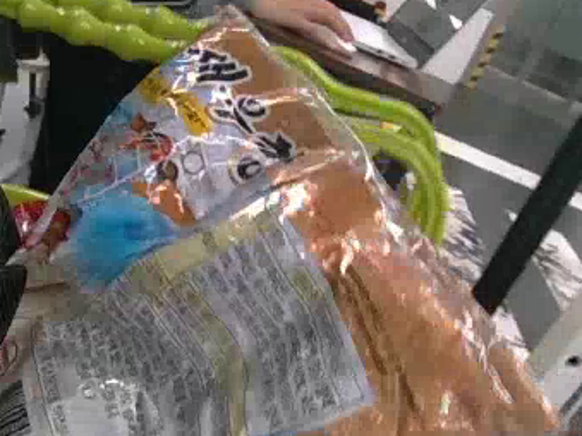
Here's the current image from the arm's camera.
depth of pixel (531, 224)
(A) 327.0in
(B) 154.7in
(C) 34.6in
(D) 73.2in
D
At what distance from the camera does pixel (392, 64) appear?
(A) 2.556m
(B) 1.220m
B
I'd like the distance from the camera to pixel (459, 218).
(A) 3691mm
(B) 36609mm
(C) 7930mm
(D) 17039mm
A
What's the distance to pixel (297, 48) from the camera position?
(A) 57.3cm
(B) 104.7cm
B
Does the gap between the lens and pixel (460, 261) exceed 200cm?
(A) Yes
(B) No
A
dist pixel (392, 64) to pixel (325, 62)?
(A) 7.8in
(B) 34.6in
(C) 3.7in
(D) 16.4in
A
